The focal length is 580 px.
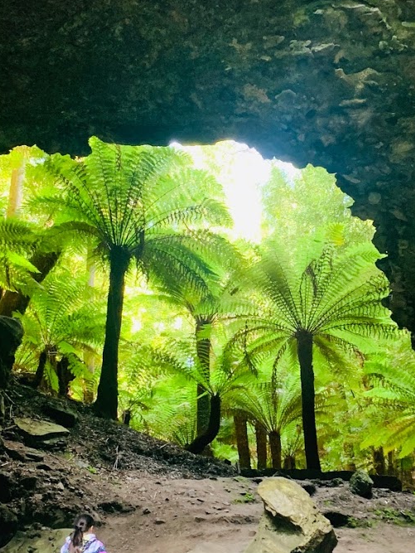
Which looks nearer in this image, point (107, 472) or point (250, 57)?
point (250, 57)

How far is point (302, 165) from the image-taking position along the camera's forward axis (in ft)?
18.0

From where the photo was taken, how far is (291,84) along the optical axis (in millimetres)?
4787

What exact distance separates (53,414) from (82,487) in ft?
5.91

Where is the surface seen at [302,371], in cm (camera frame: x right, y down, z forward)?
(167, 165, 989)

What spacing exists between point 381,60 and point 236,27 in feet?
3.85

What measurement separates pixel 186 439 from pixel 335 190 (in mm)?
7413

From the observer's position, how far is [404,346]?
10.4 meters

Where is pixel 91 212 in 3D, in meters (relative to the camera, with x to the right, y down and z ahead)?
(-1.92, -1.07, 9.90)

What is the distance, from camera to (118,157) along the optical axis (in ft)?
31.6

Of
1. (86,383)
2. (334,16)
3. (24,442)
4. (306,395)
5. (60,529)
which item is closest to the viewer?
(334,16)

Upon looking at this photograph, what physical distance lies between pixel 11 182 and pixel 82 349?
4996mm

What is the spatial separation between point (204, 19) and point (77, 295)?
25.1 ft

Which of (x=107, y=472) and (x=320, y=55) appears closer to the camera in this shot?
(x=320, y=55)

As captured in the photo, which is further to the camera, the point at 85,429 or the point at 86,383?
the point at 86,383

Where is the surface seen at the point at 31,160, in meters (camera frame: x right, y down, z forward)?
(-4.08, -2.73, 13.99)

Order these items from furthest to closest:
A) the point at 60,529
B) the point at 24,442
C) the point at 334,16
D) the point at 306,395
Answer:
the point at 306,395 > the point at 24,442 > the point at 60,529 > the point at 334,16

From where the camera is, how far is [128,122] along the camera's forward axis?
546 cm

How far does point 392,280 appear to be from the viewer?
555 cm

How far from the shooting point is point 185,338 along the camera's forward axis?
11.9 m

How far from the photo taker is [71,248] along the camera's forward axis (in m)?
11.2

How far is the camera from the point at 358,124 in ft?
15.4

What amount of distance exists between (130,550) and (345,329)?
18.5ft
